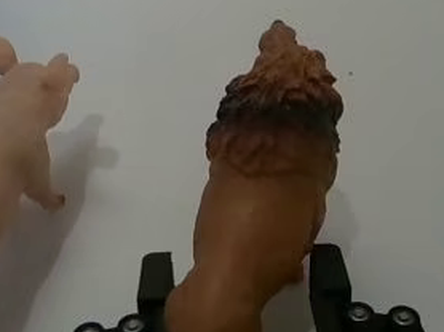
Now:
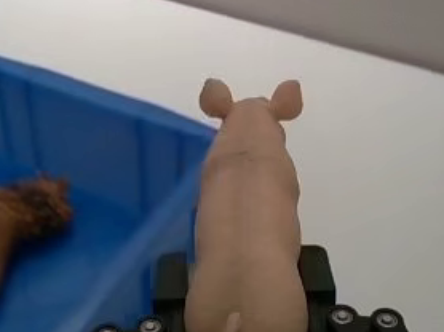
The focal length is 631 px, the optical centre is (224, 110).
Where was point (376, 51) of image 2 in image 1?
out of view
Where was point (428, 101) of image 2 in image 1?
out of view
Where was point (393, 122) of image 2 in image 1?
out of view
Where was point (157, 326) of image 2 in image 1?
on the gripper
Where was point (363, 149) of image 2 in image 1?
out of view
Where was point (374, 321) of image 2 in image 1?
on the gripper
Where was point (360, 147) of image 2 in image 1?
out of view
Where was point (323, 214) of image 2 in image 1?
out of view
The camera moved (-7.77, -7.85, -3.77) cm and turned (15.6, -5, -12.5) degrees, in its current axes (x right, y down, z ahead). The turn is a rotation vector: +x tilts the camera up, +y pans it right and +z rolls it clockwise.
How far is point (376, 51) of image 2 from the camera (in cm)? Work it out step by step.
In image 1: out of view, so can't triangulate
Depth ≈ 54.6 cm
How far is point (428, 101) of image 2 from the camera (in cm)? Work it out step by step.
In image 1: out of view, so can't triangulate
Depth ≈ 48.3 cm
